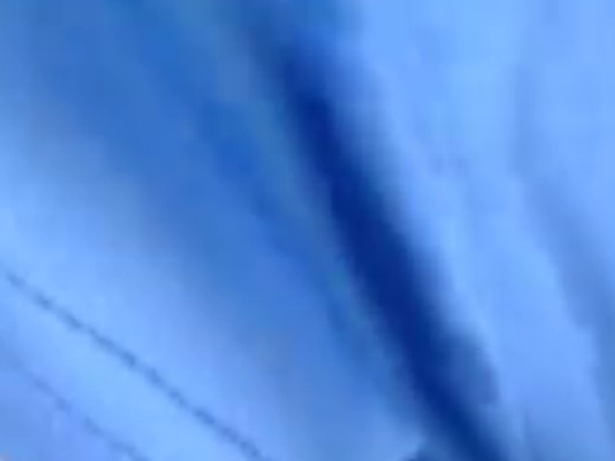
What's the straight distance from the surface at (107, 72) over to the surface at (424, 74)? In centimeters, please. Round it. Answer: Best guess: 4 cm.
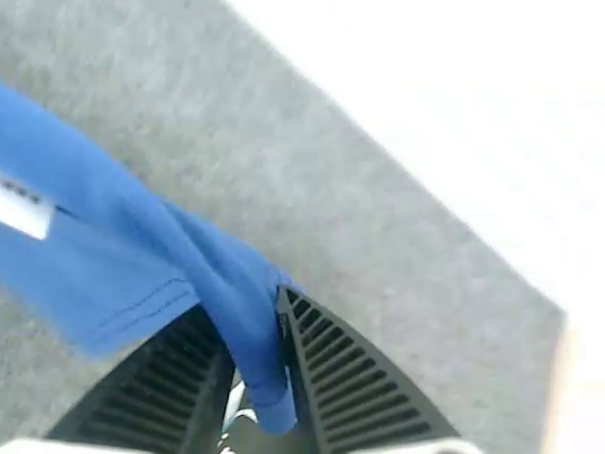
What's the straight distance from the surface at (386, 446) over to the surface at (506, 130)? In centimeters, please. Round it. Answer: Best guess: 45 cm.
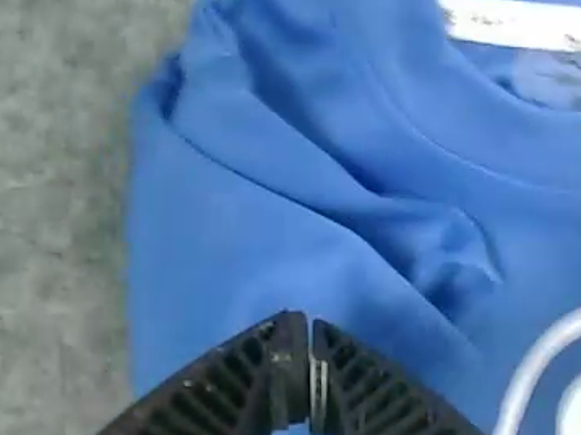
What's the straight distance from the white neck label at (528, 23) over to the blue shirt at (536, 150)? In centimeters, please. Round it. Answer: Best guess: 3 cm.
